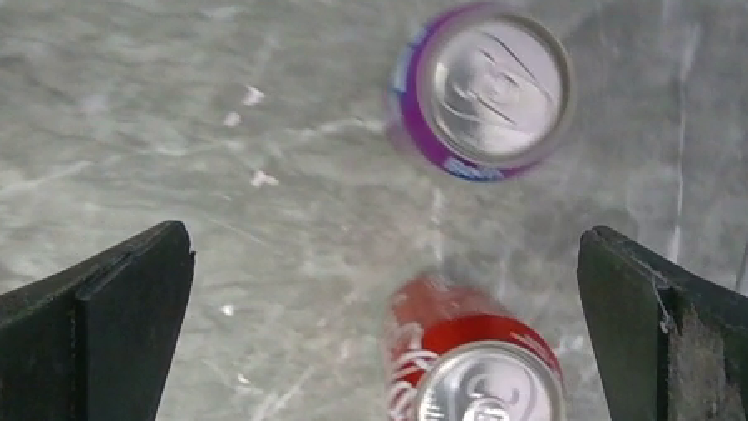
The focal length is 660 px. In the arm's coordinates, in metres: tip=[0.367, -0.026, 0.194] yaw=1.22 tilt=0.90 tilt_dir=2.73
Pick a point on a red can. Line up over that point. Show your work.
Red can: pixel (472, 403)
Going straight down, the gripper lands at: (373, 194)
Offset right in the picture ≈ 0.032 m
Offset up in the picture ≈ -0.066 m
Picture right, in the arm's axes = (cos(yaw), sin(yaw)) = (cos(1.22), sin(1.22)) = (0.344, 0.939)
Picture up, in the arm's axes = (-sin(yaw), cos(yaw)) = (-0.939, 0.344)
Move = offset right × picture right + offset up × picture up = 0.032 × (0.344, 0.939) + (-0.066) × (-0.939, 0.344) = (0.073, 0.007) m
New position = tip + move = (0.367, -0.026) + (0.073, 0.007) = (0.440, -0.019) m
Length of the move = √(0.073² + 0.007²) = 0.073 m
Already lined up (within 0.02 m)? 0.073 ≥ 0.02, so no
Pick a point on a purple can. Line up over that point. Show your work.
Purple can: pixel (484, 90)
Going straight down, the gripper lands at: (373, 194)
Offset right in the picture ≈ 0.034 m
Offset up in the picture ≈ 0.040 m
Picture right, in the arm's axes = (cos(yaw), sin(yaw)) = (cos(1.22), sin(1.22)) = (0.344, 0.939)
Picture up, in the arm's axes = (-sin(yaw), cos(yaw)) = (-0.939, 0.344)
Move = offset right × picture right + offset up × picture up = 0.034 × (0.344, 0.939) + 0.040 × (-0.939, 0.344) = (-0.026, 0.046) m
New position = tip + move = (0.367, -0.026) + (-0.026, 0.046) = (0.341, 0.020) m
Length of the move = √((-0.026)² + 0.046²) = 0.053 m
Already lined up (within 0.02 m)? 0.053 ≥ 0.02, so no
